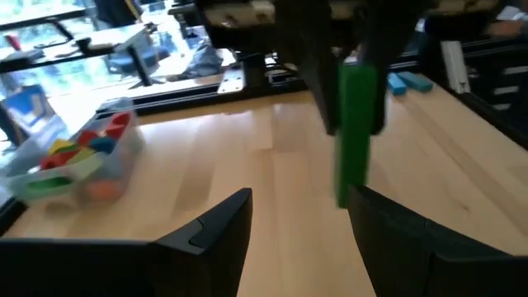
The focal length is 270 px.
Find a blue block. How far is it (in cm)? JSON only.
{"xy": [418, 82], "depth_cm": 50.1}
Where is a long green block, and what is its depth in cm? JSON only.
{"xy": [356, 75], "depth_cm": 11.6}
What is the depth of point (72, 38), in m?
1.949
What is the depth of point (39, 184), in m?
0.348
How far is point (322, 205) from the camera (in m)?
0.324
